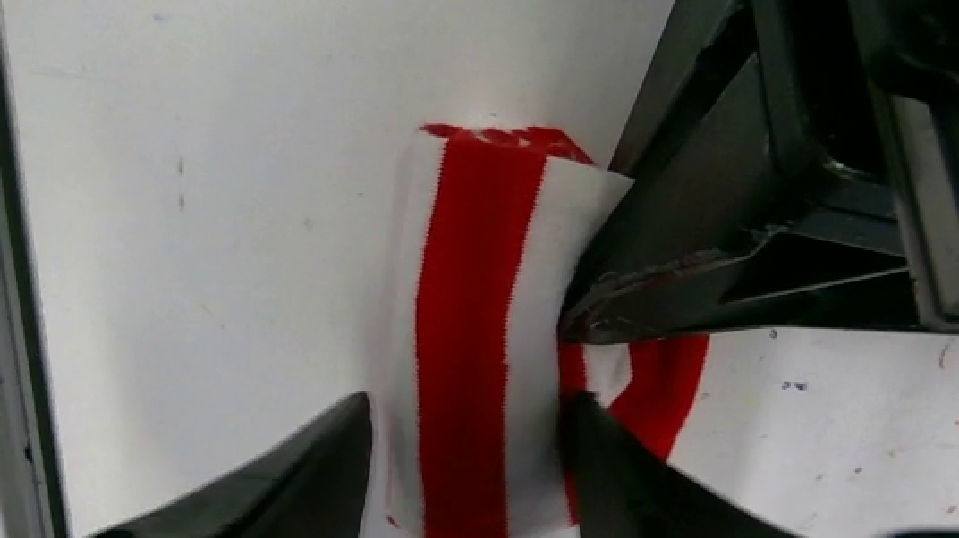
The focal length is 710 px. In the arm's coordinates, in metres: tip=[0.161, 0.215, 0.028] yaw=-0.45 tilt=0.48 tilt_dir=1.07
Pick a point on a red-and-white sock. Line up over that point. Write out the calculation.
Red-and-white sock: pixel (476, 370)
Spot straight below the gripper: (468, 410)
Gap right in the image ~ 0.002 m
Gap up in the image ~ 0.015 m
Image right, in the arm's axes = (cos(yaw), sin(yaw)) = (cos(-0.45), sin(-0.45)) = (0.900, -0.435)
Image up, in the arm's axes = (-sin(yaw), cos(yaw)) = (0.435, 0.900)
Move = gap right * image right + gap up * image up = 0.002 * (0.900, -0.435) + 0.015 * (0.435, 0.900) = (0.008, 0.013) m
Target = tip + move = (0.161, 0.215) + (0.008, 0.013) = (0.169, 0.228) m
Distance to move = sqrt(0.008**2 + 0.013**2) = 0.015 m
Already lined up (within 0.02 m)? 0.015 < 0.02, so yes
